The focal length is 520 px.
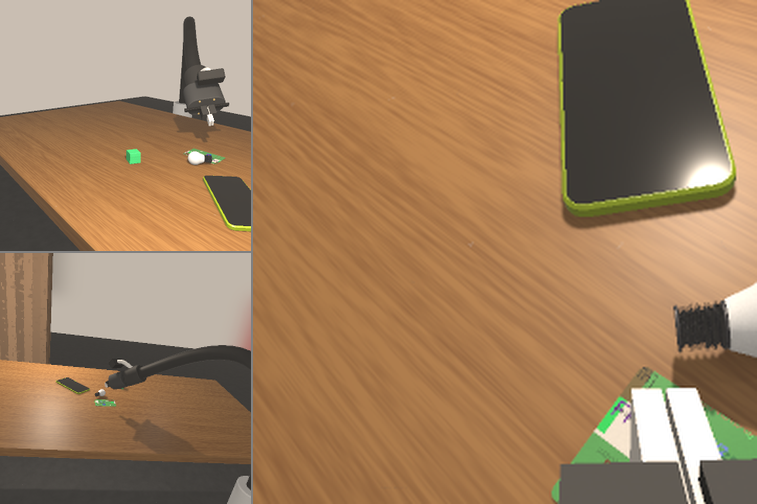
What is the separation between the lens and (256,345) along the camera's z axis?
0.244 m

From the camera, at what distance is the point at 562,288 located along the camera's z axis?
20.9 cm

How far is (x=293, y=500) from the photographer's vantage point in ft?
0.642

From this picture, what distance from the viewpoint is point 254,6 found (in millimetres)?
443

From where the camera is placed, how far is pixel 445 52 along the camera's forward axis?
33.2cm

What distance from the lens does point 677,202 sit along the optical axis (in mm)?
212
